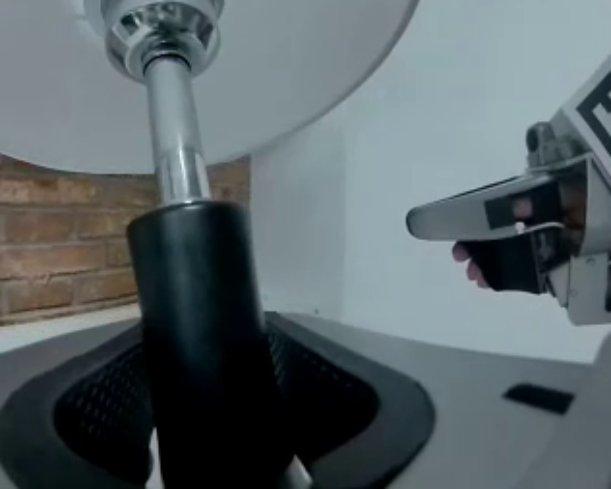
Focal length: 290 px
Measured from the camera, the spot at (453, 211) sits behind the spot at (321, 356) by 126 millimeters.
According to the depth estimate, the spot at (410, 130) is 531 millimeters from the camera.
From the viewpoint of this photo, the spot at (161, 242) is 80 millimeters away.
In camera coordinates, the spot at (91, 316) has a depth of 377 millimeters.
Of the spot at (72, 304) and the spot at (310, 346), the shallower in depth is the spot at (310, 346).
